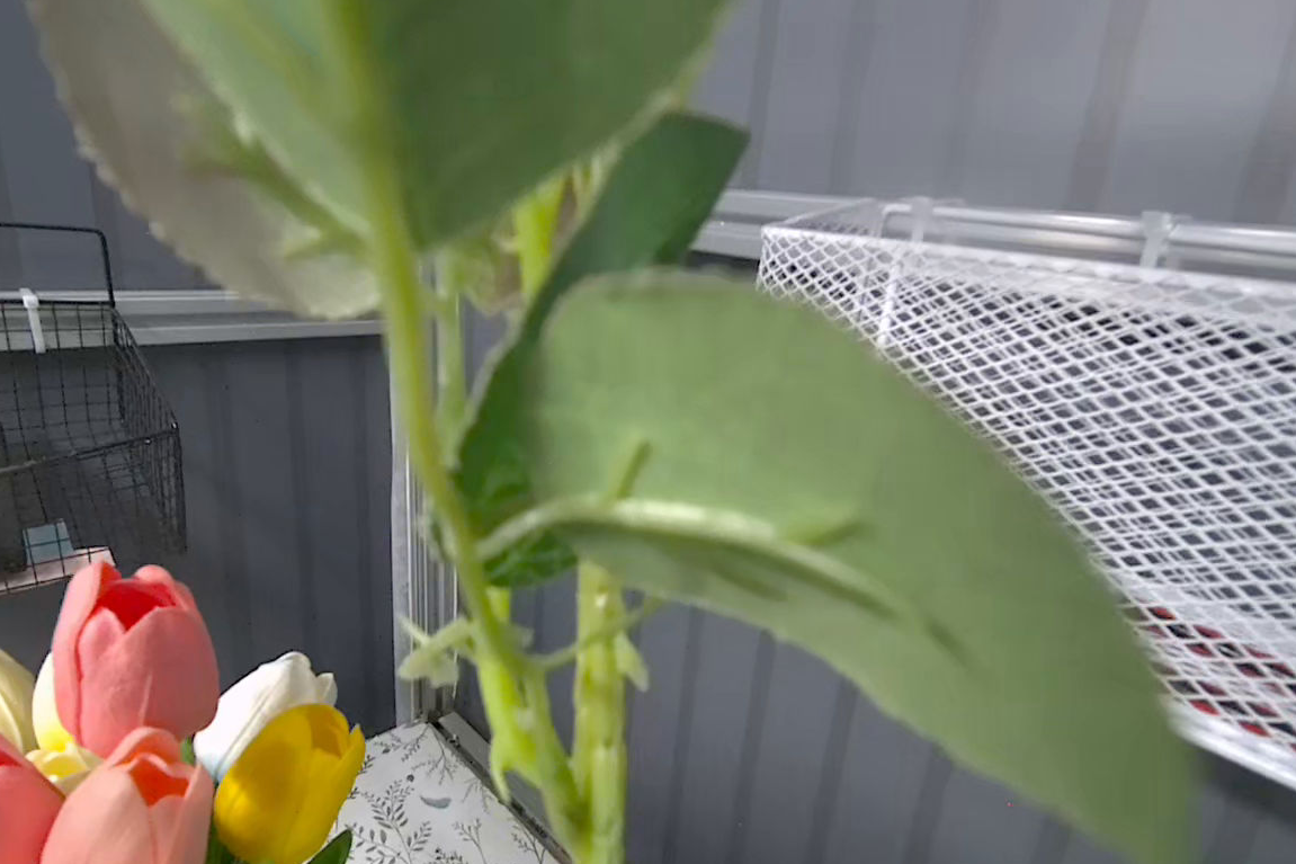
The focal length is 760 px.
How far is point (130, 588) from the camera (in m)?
0.182
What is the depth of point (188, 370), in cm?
55.7
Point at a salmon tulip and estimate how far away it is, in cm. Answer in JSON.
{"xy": [130, 642], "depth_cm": 17.1}
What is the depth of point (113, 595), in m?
0.179
